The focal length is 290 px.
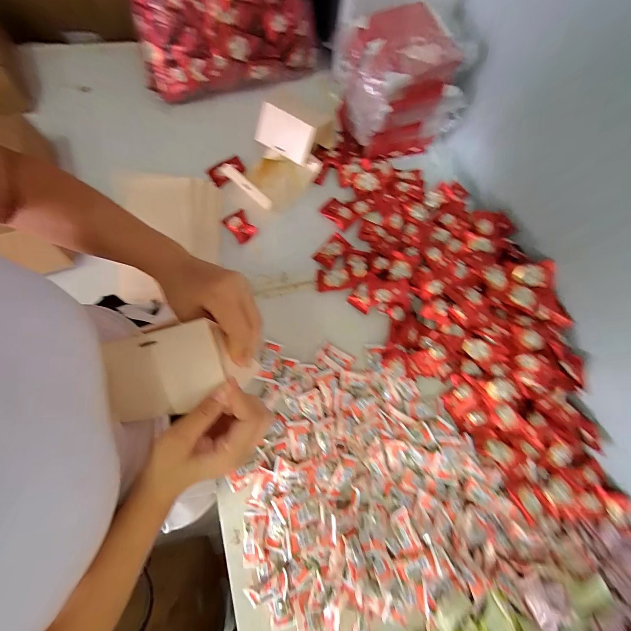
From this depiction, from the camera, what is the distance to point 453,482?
20.11 inches

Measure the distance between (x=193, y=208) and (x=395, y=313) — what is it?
492mm

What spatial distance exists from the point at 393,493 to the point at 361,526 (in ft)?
0.254

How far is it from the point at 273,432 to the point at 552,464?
525 mm

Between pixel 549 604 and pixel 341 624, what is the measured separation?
0.328 meters

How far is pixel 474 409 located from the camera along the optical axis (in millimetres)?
545

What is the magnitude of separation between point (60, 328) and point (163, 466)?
0.123 metres

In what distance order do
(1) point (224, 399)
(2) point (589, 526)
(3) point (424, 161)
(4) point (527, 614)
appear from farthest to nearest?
(3) point (424, 161) > (2) point (589, 526) > (4) point (527, 614) > (1) point (224, 399)

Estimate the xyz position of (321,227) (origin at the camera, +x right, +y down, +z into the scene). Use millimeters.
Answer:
(13, -195, 647)

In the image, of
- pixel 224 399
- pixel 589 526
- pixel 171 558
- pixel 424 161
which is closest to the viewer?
pixel 224 399

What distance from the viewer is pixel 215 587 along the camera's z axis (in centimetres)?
91.7

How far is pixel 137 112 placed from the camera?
0.700 m

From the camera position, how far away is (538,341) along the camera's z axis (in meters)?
0.531

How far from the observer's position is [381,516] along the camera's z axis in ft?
1.614

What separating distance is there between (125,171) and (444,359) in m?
0.753

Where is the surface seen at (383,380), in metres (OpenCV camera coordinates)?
(0.131, 0.125, 0.557)

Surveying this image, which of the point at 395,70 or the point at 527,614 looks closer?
the point at 527,614

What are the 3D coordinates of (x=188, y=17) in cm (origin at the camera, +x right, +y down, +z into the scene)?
(-23.8, -55.8, 55.1)

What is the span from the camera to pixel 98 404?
8.10 inches

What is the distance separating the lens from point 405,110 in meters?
0.598

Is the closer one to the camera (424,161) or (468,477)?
(468,477)

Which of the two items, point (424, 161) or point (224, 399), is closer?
point (224, 399)

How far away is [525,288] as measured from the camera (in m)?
0.559
